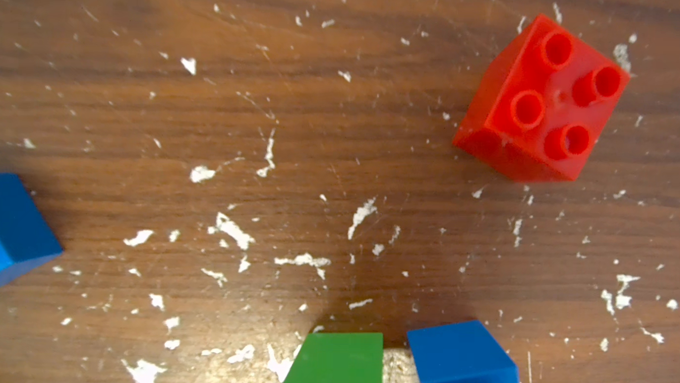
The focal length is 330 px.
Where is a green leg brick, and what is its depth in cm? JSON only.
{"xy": [340, 360], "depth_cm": 11.0}
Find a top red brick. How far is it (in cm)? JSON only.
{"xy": [552, 85], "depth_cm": 9.3}
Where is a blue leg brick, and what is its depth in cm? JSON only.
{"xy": [460, 358], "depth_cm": 11.2}
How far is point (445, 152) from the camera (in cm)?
13.0
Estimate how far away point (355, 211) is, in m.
0.131
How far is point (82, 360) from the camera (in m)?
0.134
